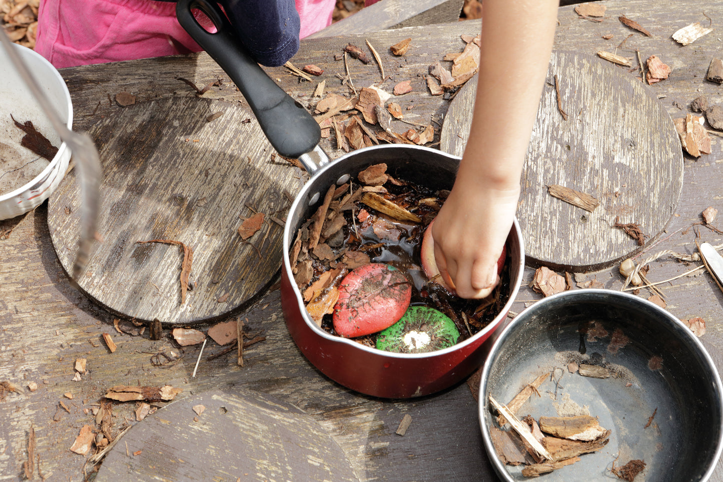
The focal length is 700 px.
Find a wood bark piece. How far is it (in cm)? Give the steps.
Pixel: (142, 393)
Endpoints: (104, 395), (182, 390)
Span in pixels = sqrt((182 - 104)**2 + (395 - 390)**2) = 78 px
Physical span ~ 5.5 cm
Distance = focal length * physical span / span in pixels = 700 * 5.5 / 78 = 49.4 cm
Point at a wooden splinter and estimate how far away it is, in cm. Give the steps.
Pixel: (521, 428)
Endpoints: (489, 395), (550, 459)
Span in pixels = sqrt((550 - 489)**2 + (459 - 395)**2) = 88 px
Physical span ~ 6.1 cm
Distance = focal length * physical span / span in pixels = 700 * 6.1 / 88 = 48.5 cm
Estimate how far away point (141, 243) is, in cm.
52.8
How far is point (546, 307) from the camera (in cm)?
47.4
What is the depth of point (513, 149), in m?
0.421
